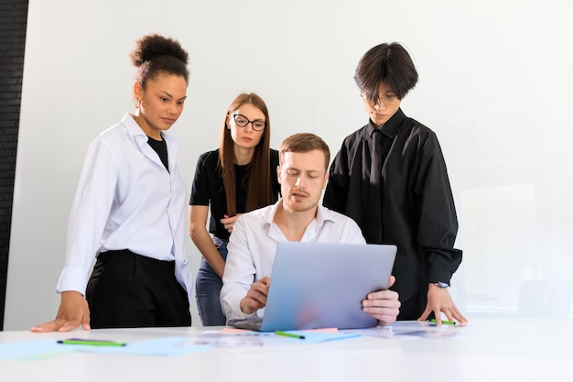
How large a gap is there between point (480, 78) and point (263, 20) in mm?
1452

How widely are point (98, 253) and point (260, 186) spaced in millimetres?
738

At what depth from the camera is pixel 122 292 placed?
1817 millimetres

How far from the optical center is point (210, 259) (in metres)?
2.36

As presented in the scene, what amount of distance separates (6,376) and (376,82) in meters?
1.65

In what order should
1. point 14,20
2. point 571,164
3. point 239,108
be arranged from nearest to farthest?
1. point 239,108
2. point 571,164
3. point 14,20

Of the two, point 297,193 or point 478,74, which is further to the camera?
point 478,74

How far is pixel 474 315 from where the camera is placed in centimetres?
343

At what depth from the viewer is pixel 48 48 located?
4004mm

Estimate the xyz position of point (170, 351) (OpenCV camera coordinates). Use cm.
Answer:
(-18, 25, 91)

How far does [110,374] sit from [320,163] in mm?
1339

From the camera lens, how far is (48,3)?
13.3 ft

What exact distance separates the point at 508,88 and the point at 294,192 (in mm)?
2275

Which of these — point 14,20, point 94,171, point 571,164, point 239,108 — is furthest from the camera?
point 14,20

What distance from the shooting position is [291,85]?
379cm

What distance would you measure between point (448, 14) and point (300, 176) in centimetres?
232

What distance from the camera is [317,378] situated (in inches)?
27.3

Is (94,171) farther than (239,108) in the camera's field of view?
No

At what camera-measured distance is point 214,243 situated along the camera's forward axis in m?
2.50

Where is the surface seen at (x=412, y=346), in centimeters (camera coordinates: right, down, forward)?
(23, 28, 105)

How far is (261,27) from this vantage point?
3887mm

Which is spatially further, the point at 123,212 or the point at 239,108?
the point at 239,108

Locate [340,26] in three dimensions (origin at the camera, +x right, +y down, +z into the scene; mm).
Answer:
(350, -1078, 3828)
